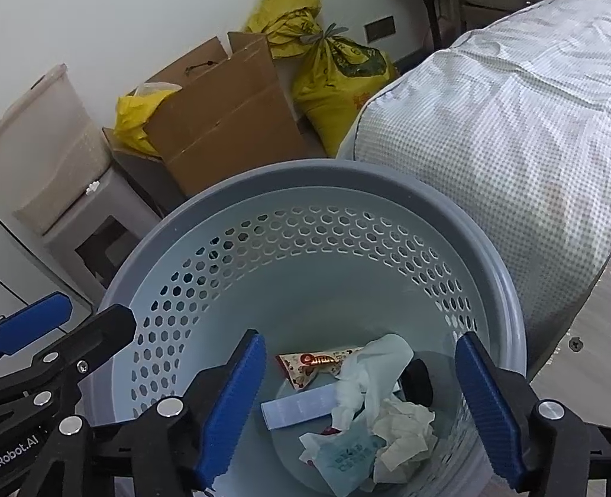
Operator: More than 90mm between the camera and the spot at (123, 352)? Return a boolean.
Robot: True
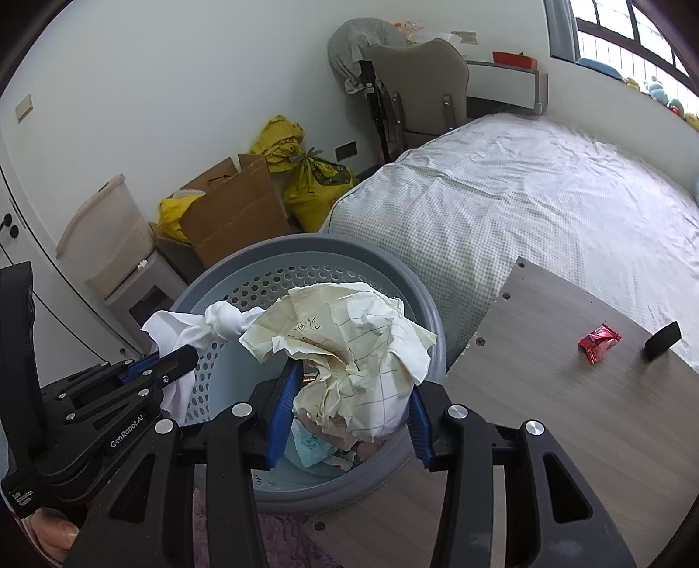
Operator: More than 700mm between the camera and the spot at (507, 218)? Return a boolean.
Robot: False
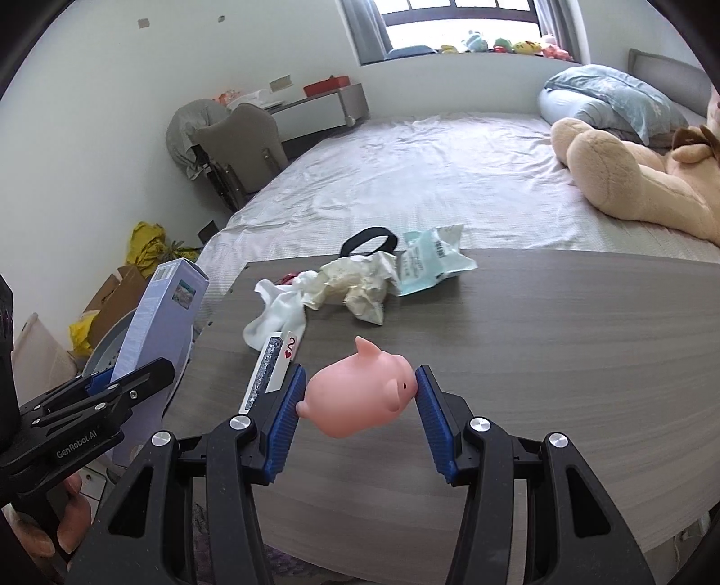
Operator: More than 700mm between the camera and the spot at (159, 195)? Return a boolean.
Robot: True
